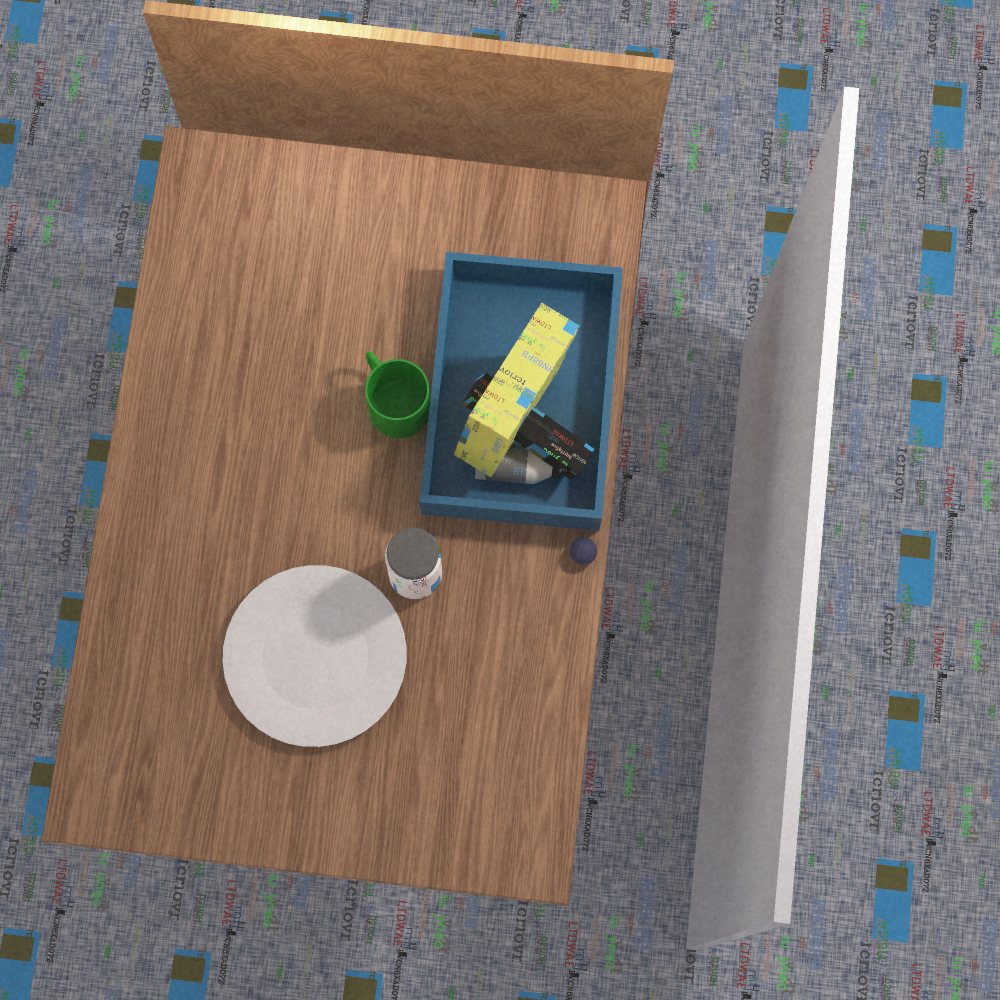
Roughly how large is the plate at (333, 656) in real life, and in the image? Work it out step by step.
True size ≈ 25.9 cm
Opposite edges: (223, 656), (405, 656)
Apparent size = 405 − 223 = 182 px
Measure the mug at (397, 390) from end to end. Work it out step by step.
True size ≈ 11.3 cm
Opposite edges: (397, 359), (397, 437)
Apparent size = 437 − 359 = 78 px
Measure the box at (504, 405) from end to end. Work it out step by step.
True size ≈ 24.9 cm
Opposite edges: (469, 463), (562, 315)
Apparent size = √((562 − 469)² + (463 − 315)²) = 175 px
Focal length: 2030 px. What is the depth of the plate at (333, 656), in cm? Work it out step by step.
Depth = focal length × true size / apparent size = 2030 × 25.9 / 182 = 288.9 cm
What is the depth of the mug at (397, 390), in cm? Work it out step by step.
Depth = focal length × true size / apparent size = 2030 × 11.3 / 78 = 294.1 cm
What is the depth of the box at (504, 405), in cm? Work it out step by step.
Depth = focal length × true size / apparent size = 2030 × 24.9 / 175 = 288.8 cm
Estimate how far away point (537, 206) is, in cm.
307.8
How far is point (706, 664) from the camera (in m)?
3.640
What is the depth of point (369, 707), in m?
2.877
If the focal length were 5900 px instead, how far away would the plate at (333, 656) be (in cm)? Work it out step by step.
Depth = focal length × true size / apparent size = 5900 × 25.9 / 182 = 839.6 cm
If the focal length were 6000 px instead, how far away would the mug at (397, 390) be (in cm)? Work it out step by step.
Depth = focal length × true size / apparent size = 6000 × 11.3 / 78 = 869.2 cm
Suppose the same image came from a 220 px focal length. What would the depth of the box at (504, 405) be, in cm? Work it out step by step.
Depth = focal length × true size / apparent size = 220 × 24.9 / 175 = 31.3 cm
